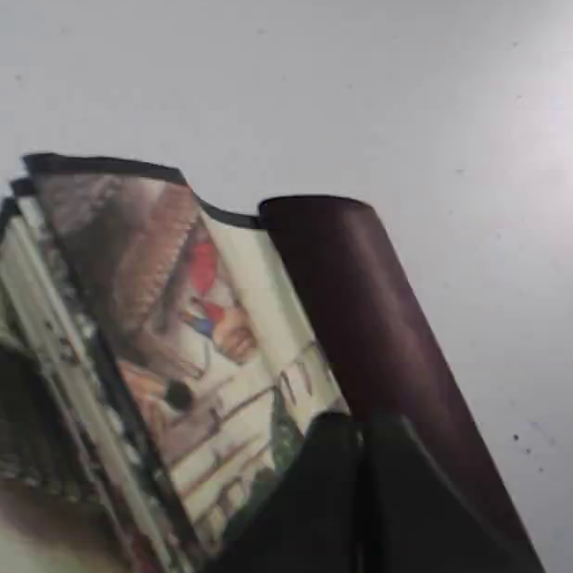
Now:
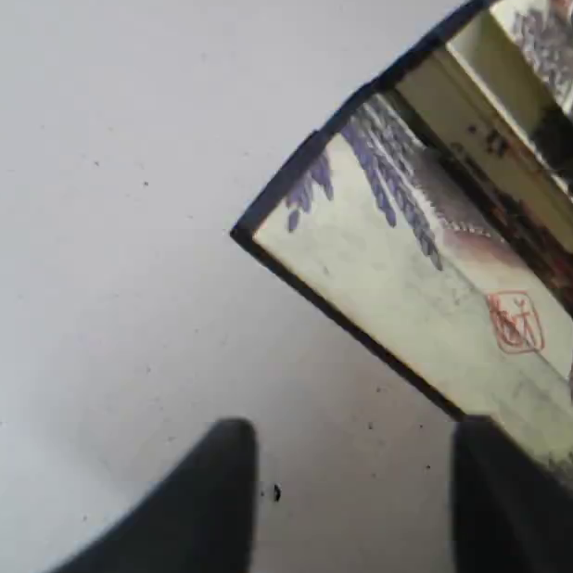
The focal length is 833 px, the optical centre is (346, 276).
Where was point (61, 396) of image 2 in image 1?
out of view
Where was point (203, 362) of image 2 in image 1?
out of view
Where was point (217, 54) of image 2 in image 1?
[21, 84]
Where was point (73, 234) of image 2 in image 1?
out of view
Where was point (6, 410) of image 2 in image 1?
out of view
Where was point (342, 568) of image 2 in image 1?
out of view
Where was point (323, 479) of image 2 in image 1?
out of view
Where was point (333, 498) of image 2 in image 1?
out of view
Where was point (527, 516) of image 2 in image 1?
on the gripper
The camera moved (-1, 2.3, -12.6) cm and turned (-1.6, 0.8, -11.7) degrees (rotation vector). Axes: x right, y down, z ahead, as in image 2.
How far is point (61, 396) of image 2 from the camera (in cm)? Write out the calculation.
In image 1: out of view, so can't triangulate
Depth by eye: about 20.4 cm
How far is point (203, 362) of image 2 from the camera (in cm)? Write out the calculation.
In image 1: out of view, so can't triangulate
Depth by eye: about 22.7 cm
